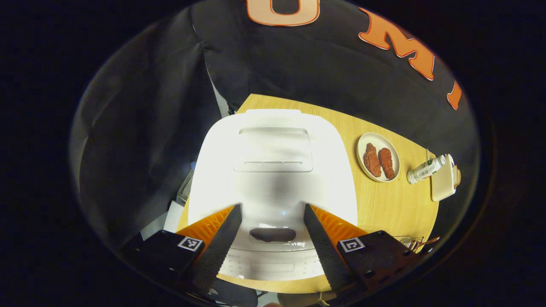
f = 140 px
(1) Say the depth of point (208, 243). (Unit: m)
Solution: approx. 0.073 m
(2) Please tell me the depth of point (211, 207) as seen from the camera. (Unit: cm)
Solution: approx. 16.3 cm
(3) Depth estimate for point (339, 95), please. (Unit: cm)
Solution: approx. 48.5 cm
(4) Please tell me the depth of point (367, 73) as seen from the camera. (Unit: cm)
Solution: approx. 31.8 cm
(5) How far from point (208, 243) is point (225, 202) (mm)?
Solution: approx. 97 mm
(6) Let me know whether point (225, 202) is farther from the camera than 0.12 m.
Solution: yes
